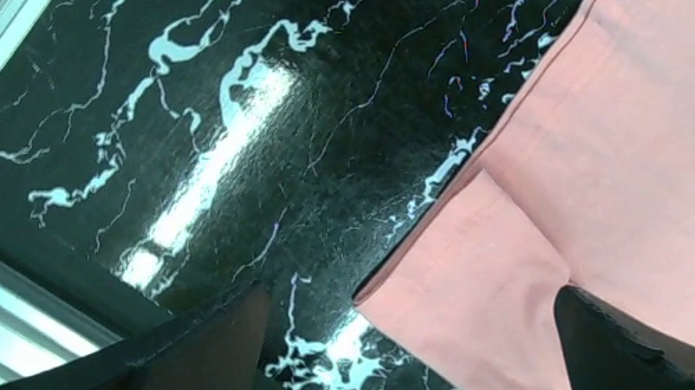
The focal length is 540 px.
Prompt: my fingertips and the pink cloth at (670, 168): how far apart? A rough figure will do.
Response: 25 cm

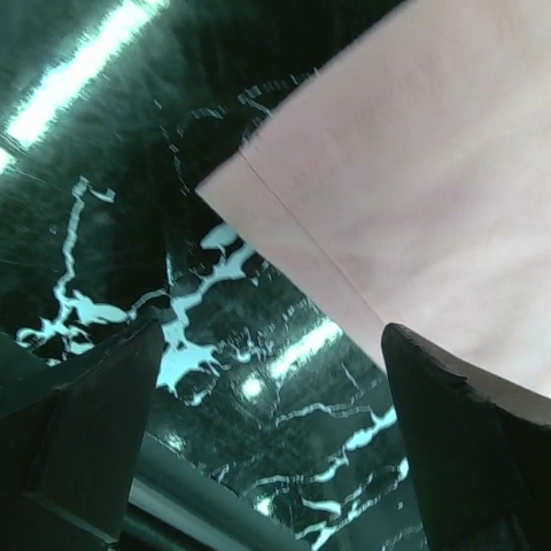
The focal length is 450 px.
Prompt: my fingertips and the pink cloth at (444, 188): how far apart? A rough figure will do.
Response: 8 cm

